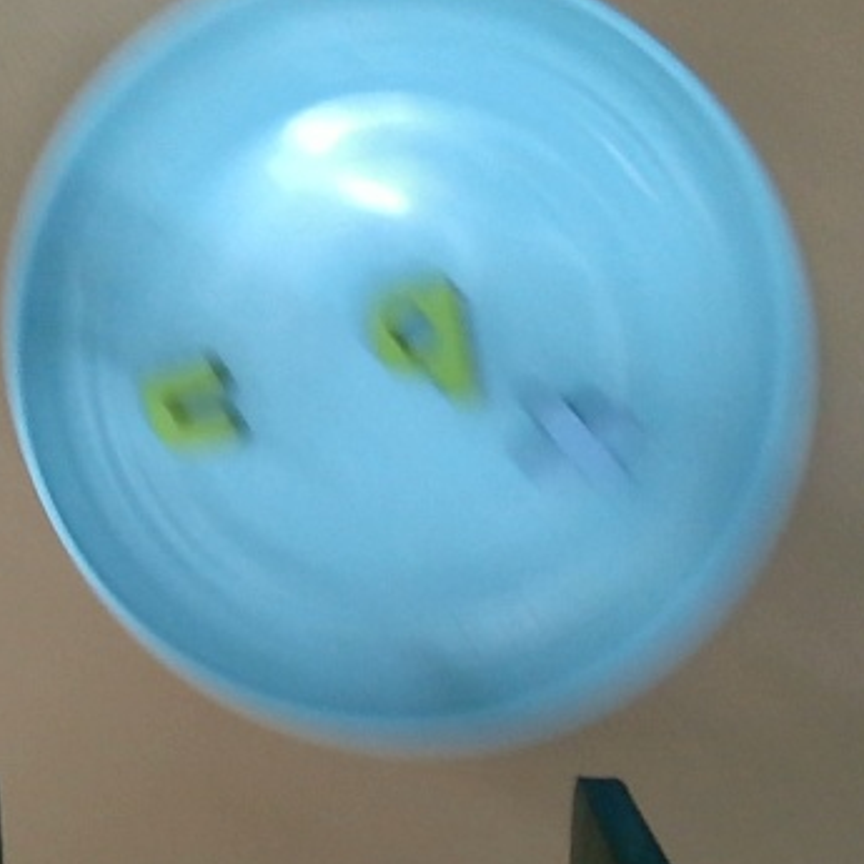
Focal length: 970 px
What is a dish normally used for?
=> It is normally used for holding or serving food.
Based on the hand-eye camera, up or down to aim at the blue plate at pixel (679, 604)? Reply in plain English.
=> It has to go up to point at the blue plate at pixel (679, 604).
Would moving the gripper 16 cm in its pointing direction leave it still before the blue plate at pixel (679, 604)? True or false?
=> False
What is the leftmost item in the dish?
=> A yellow-green U-shaped piece
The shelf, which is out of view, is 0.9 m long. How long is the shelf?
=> 0.9 m
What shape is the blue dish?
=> Round
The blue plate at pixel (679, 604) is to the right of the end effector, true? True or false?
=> True
